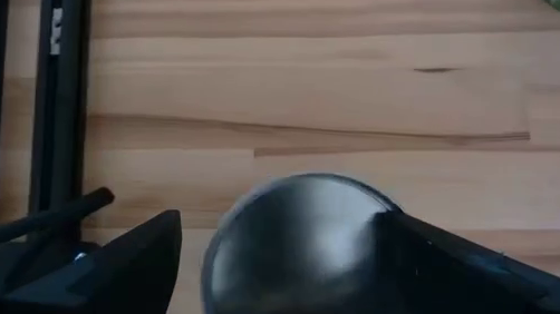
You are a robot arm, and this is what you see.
Q1. Give me the depth of the spot at pixel (77, 178).
A1. 0.214 meters.

Q2. the depth at the spot at pixel (406, 54)?
A2. 0.222 meters.

Q3. How far is the spot at pixel (103, 137) from me, looking through this camera?
A3. 0.222 meters.

